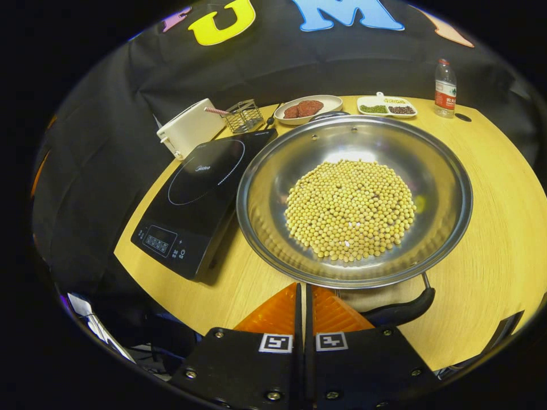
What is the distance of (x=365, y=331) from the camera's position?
57 millimetres

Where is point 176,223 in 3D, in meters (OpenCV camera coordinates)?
(-0.172, 0.035, 0.290)

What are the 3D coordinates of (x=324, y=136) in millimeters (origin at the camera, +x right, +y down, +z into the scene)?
(79, -126, 269)

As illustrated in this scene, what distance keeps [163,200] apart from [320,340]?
1.360 ft

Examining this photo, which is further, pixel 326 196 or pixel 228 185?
pixel 228 185

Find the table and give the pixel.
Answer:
[503,228]

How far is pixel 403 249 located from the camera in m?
0.155

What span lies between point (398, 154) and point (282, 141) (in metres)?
0.178

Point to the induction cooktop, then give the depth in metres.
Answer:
[202, 196], 0.310 metres

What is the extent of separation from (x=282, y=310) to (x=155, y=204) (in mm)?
402

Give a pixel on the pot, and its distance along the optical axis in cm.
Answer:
(354, 199), 22.2 cm

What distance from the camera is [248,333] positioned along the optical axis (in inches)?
2.57

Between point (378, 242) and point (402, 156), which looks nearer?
point (378, 242)

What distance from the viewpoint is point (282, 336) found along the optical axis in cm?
6.3

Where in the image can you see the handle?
(401, 310)

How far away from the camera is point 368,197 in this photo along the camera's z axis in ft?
0.710

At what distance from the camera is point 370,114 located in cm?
36.0

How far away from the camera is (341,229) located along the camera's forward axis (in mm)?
205

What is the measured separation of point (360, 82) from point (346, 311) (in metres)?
0.708

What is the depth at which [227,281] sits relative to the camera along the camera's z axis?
24.5 centimetres

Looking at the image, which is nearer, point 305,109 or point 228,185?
point 228,185
